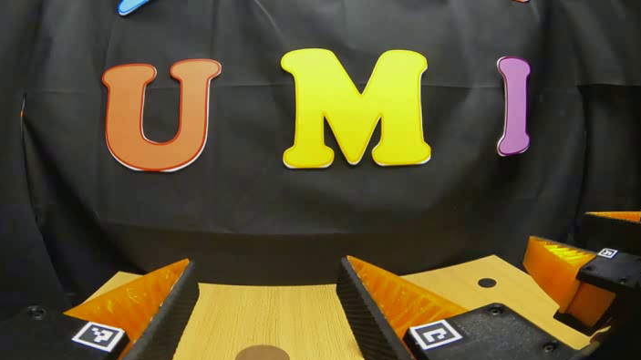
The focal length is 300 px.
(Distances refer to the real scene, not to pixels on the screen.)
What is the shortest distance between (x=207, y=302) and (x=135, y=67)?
2.022 feet

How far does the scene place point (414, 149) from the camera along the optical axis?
62.1cm

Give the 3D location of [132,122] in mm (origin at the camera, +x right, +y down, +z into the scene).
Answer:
(-395, -130, 513)

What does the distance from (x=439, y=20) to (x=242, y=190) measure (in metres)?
0.664

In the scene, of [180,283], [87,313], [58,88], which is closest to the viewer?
[87,313]

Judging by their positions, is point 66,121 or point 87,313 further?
point 66,121

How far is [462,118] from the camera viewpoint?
62.9 centimetres

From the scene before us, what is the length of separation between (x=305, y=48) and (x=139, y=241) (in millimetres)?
619

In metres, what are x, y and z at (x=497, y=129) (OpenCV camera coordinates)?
(0.449, -0.123, 0.626)

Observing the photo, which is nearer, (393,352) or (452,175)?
(393,352)

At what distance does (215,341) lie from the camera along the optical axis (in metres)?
0.450

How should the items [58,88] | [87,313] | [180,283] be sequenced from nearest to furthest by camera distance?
[87,313], [180,283], [58,88]

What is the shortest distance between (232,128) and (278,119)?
0.094m

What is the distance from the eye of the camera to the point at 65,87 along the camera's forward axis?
17.26 inches

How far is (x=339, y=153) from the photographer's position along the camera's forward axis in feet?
1.965

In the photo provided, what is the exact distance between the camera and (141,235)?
565mm

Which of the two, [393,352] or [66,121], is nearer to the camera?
[393,352]

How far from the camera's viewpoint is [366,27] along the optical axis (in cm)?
55.6

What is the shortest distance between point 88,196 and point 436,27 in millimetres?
958

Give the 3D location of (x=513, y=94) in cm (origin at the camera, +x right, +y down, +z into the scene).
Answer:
(51.2, -22.3, 60.6)

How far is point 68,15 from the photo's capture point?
0.396 m

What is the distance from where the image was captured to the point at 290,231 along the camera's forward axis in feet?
2.010

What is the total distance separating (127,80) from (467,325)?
0.689 meters
